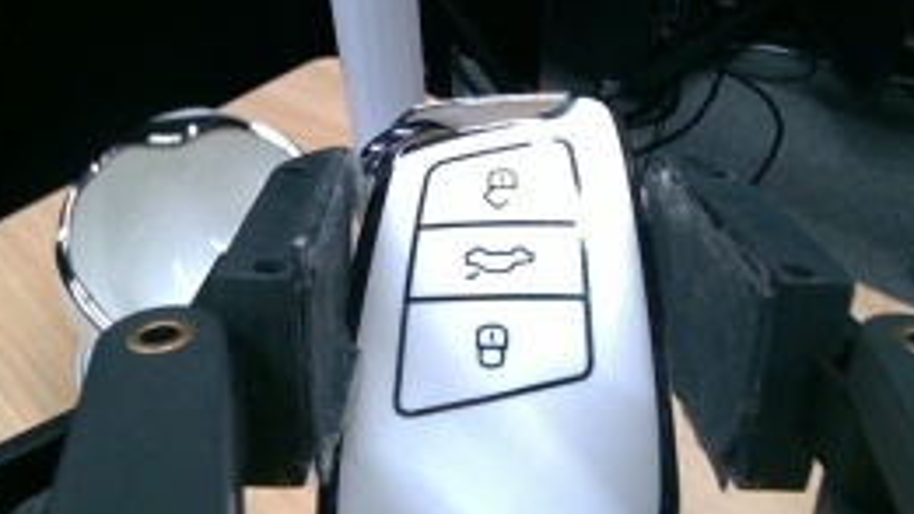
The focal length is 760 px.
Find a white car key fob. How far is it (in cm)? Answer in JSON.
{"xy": [495, 491], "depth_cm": 8.2}
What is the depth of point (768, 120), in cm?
161.6
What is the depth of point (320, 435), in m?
0.081
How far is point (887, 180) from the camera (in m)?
1.433
